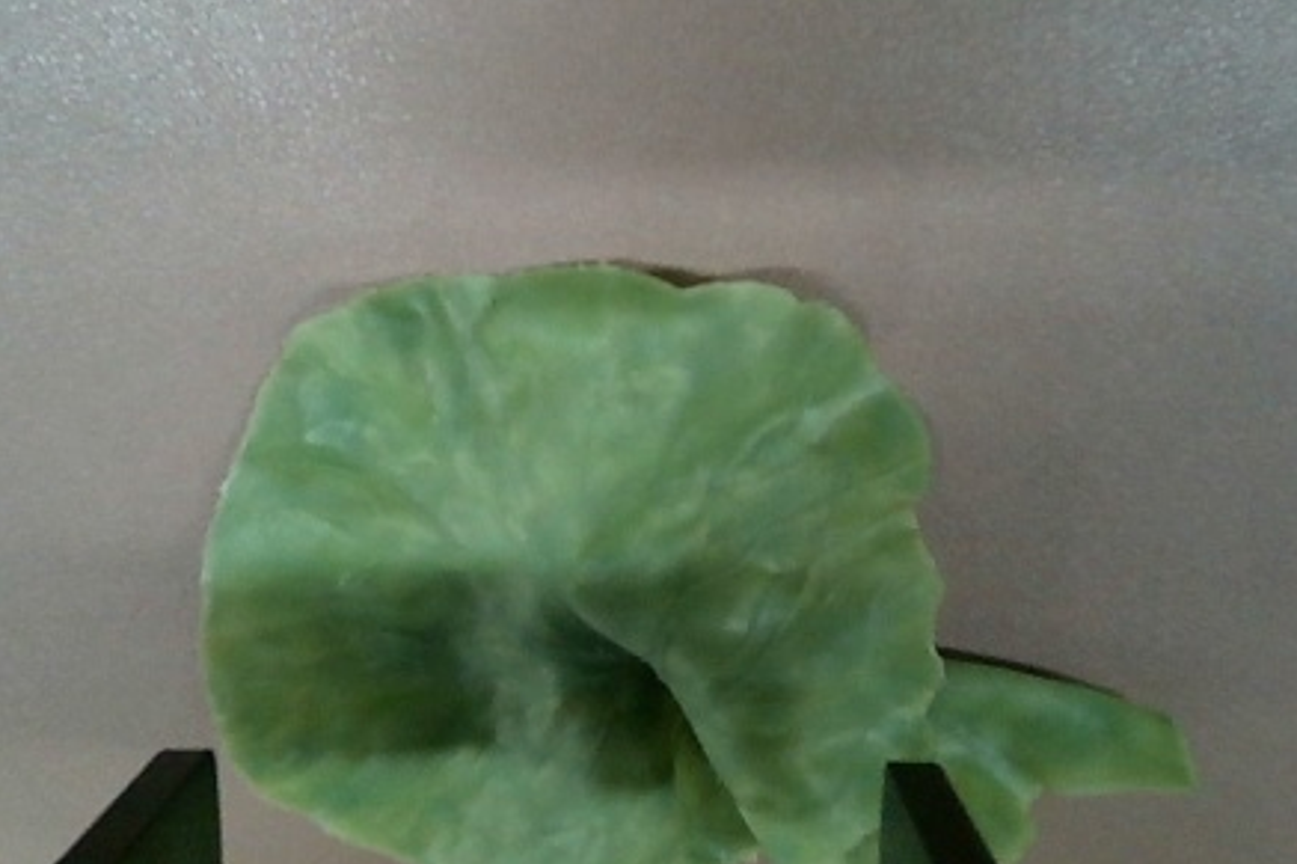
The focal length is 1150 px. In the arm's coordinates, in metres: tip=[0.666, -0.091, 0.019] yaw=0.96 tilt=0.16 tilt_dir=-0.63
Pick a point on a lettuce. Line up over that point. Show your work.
Lettuce: pixel (571, 598)
Where the gripper would land: (558, 747)
Gap right in the picture ≈ 0.003 m
Gap up in the picture ≈ 0.027 m
Picture right, in the arm's axes = (cos(yaw), sin(yaw)) = (cos(0.96), sin(0.96)) = (0.574, 0.819)
Picture up, in the arm's axes = (-sin(yaw), cos(yaw)) = (-0.819, 0.574)
Move = gap right × picture right + gap up × picture up = 0.003 × (0.574, 0.819) + 0.027 × (-0.819, 0.574) = (-0.020, 0.018) m
New position = tip + move = (0.666, -0.091) + (-0.020, 0.018) = (0.646, -0.073) m
Distance to move = √((-0.020)² + 0.018²) = 0.027 m
Lined up to begin with (within 0.02 m)? 0.027 ≥ 0.02, so no
